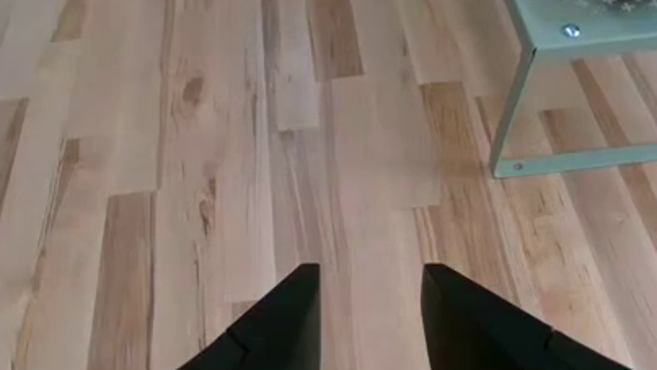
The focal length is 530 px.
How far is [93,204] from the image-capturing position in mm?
414

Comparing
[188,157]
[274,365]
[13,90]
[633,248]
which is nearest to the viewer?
[274,365]

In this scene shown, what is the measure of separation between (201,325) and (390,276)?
0.134 metres

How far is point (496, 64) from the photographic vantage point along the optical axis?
1.511 feet

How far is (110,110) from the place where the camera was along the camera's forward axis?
46.4cm

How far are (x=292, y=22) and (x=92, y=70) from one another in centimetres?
19.2

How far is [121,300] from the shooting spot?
372 mm

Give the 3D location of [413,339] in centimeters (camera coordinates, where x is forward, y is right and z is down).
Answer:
(34.4, 5.5, 10.1)

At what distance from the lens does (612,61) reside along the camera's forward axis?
0.453 m

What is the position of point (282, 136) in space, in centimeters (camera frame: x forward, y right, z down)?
(43.6, -3.7, -4.0)

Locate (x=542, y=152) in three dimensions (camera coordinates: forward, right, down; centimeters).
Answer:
(41.0, 16.5, -2.5)

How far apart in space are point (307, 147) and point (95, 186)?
173mm

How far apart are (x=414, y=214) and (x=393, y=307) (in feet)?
0.238

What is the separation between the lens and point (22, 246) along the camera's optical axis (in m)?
0.400

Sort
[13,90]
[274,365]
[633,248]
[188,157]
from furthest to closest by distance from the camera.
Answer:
[13,90] → [188,157] → [633,248] → [274,365]

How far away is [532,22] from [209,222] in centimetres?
25.8

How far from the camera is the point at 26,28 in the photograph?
1.732 feet

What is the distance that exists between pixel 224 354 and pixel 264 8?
19.35 inches

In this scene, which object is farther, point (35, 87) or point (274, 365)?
point (35, 87)

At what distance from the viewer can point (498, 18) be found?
0.488 metres

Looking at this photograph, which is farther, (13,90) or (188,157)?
(13,90)

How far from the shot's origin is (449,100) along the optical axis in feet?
1.454

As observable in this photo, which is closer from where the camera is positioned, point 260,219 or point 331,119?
point 260,219
